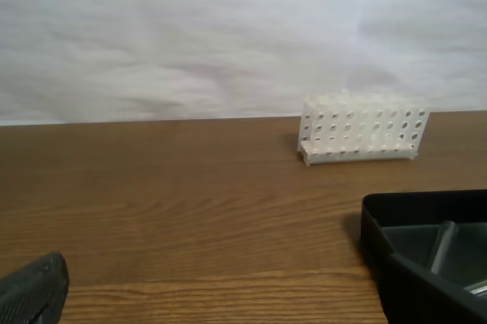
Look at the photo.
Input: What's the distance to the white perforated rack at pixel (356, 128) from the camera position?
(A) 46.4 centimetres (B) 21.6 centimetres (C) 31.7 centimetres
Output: A
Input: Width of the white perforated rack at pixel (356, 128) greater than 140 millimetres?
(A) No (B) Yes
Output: A
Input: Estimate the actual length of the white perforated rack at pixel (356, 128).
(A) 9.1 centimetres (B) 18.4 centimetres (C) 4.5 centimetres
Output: B
